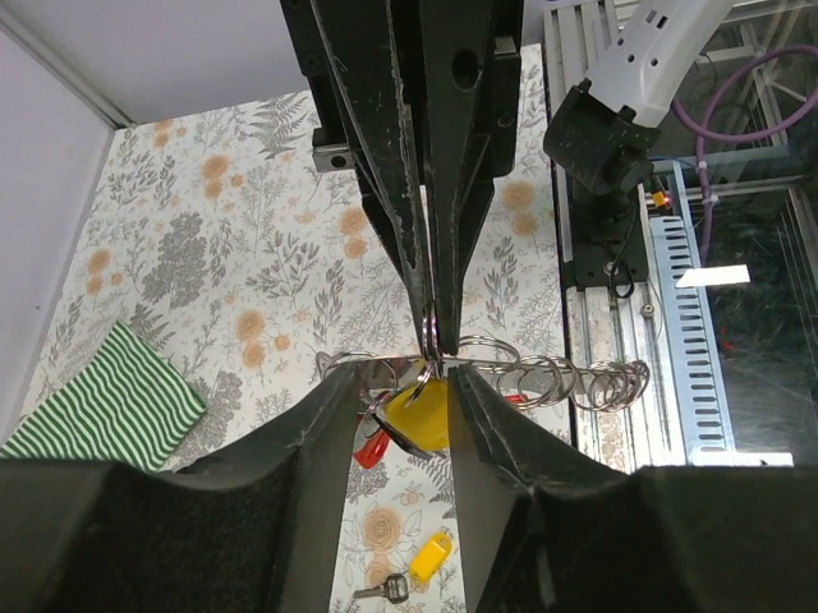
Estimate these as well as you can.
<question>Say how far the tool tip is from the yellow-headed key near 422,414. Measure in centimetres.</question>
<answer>1.9 centimetres</answer>
